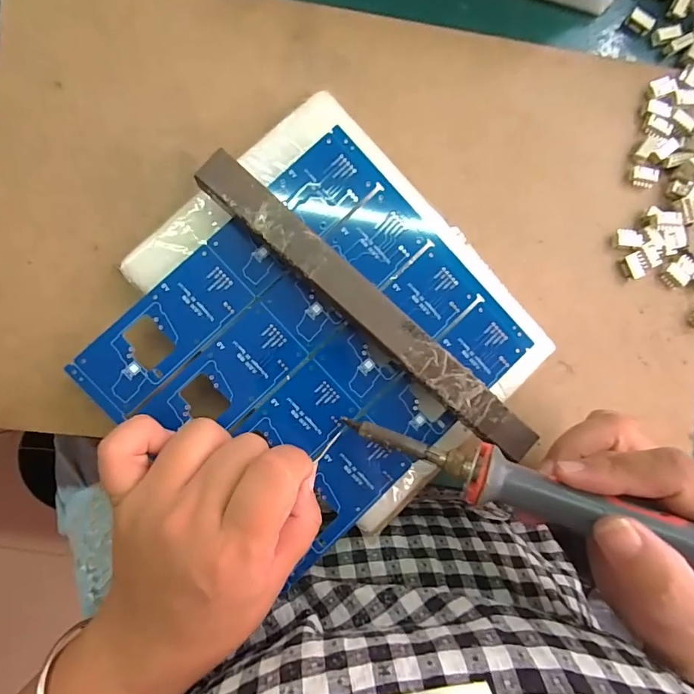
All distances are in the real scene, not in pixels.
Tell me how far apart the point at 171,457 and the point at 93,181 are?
0.546ft

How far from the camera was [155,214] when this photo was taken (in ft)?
0.816

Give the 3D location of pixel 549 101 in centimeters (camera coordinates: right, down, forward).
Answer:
(12.5, -15.2, 29.3)

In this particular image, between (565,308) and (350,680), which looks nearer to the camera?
(350,680)

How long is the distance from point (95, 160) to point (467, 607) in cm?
30.3

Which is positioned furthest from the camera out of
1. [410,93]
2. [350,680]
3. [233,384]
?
[410,93]

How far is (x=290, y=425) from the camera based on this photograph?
23.1 cm

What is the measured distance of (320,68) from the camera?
26.7 centimetres

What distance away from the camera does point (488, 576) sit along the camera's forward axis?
264mm

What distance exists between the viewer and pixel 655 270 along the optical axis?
294mm

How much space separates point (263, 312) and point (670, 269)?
25.5cm

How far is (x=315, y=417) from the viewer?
9.20 inches

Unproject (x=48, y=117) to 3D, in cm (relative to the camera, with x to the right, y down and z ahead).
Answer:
(-16.6, -12.6, 23.9)

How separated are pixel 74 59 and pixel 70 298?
0.133m

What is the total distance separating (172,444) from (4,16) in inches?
10.04

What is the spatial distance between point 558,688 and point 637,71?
348 mm

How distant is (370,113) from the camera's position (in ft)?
0.888

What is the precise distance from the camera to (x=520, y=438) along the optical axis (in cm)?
23.4

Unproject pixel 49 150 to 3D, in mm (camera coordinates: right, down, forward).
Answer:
(-166, -108, 238)

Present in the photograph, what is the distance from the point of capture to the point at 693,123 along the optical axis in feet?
0.971

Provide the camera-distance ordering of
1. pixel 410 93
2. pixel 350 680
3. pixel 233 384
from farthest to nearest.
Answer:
1. pixel 410 93
2. pixel 233 384
3. pixel 350 680

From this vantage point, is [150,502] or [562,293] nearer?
[150,502]

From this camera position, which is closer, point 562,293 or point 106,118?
point 106,118
